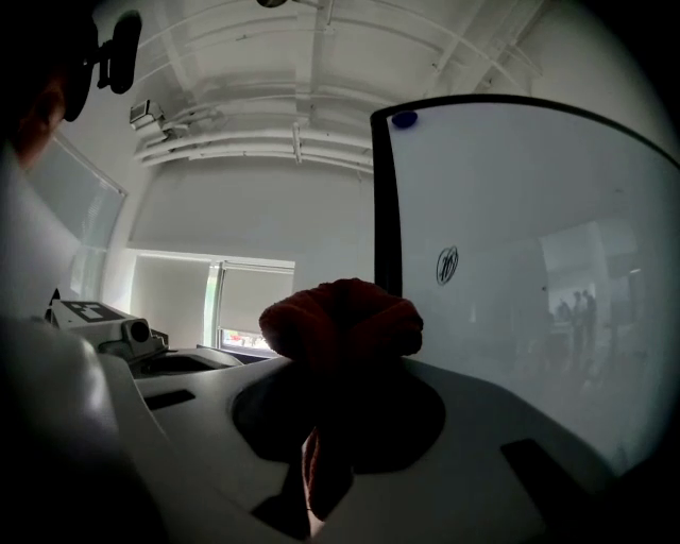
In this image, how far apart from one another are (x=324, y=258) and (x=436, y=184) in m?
1.273

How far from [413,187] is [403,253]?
0.059 meters

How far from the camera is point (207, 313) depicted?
1.258 meters

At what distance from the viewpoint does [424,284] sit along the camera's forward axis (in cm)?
10.2

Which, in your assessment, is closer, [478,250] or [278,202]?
[478,250]

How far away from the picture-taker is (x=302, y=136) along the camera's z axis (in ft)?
3.596

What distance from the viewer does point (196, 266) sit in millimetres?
1276

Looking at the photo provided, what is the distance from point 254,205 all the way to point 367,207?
108.1 cm

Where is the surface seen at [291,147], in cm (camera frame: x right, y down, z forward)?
(-45.8, -111.7, 122.0)

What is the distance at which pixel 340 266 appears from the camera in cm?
137.6

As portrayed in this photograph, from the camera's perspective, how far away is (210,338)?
48.40 inches

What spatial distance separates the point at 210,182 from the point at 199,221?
469 mm

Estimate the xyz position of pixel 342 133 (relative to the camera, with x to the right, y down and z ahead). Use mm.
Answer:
(6, -1148, 1112)

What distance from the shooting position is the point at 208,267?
1306mm

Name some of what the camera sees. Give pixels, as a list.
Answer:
- cloth [340,319]

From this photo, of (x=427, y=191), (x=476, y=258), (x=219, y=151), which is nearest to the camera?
(x=476, y=258)

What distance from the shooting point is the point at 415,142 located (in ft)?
0.415

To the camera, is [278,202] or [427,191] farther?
[278,202]
